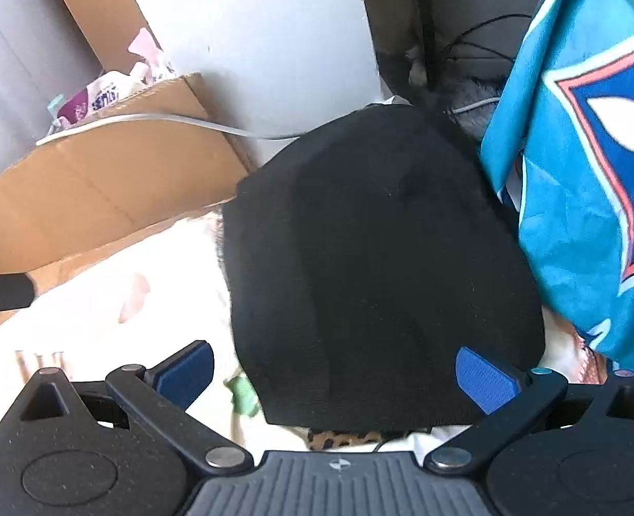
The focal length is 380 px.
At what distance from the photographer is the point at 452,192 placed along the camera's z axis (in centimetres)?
34.9

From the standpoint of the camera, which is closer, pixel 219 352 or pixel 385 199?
pixel 385 199

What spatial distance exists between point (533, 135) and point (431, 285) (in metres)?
0.16

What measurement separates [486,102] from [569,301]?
0.37m

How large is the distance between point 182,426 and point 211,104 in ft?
1.42

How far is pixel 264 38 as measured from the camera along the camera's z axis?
1.269 ft

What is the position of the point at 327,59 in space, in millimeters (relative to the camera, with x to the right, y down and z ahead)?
(10, -238, 420)

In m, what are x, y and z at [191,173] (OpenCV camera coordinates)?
(-0.179, -0.119, 0.516)

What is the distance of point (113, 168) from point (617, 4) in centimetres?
58.4

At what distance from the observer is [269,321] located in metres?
0.32

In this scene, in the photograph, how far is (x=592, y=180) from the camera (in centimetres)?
22.2

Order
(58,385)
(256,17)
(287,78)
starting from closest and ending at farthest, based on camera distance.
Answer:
(58,385) → (256,17) → (287,78)

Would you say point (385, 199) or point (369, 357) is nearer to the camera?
point (369, 357)

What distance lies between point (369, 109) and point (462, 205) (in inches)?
6.37

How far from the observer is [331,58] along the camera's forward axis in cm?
42.0

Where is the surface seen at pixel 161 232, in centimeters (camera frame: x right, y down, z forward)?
(-23.7, -3.8, 55.3)

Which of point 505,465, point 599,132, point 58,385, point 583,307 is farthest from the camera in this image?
point 583,307

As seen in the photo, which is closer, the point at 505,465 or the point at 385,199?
the point at 505,465

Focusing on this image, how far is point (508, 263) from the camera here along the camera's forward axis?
1.037 feet

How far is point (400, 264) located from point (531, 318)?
0.418 ft

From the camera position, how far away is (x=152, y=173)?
0.51 meters

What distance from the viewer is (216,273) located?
0.47 metres

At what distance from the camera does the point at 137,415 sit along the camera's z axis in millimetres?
69
